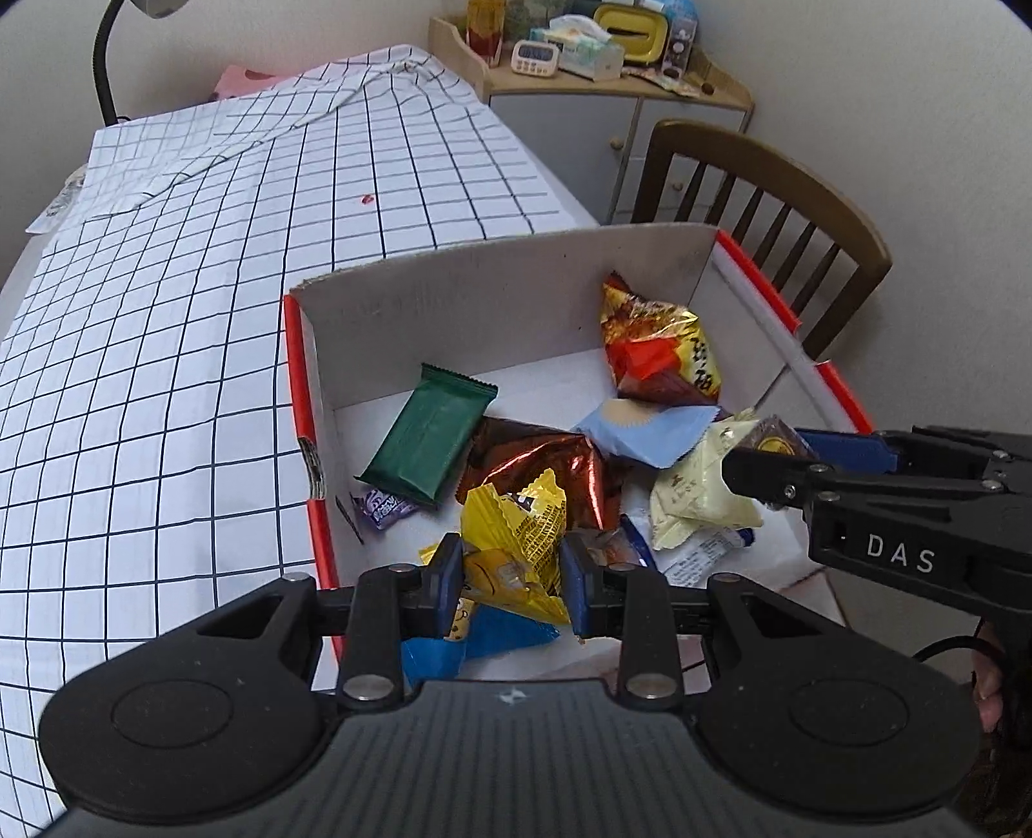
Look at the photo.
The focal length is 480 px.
Taking depth into account, the pale blue packet @ column 645, row 429 and the green bar @ column 429, row 442 are 12.6 centimeters apart.
Of the cream packet @ column 697, row 490 and the red-edged cardboard box, the one sitting further away is the red-edged cardboard box.
Looking at the crumpled yellow wrapper and the checked tablecloth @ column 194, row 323, what sits nearer the lens is the crumpled yellow wrapper.
The real-world length of the pale blue packet @ column 645, row 429 comes to approximately 7.7 centimeters.
The vector from the checked tablecloth to the small purple candy @ column 384, row 506 has a length of 25.9 centimeters.
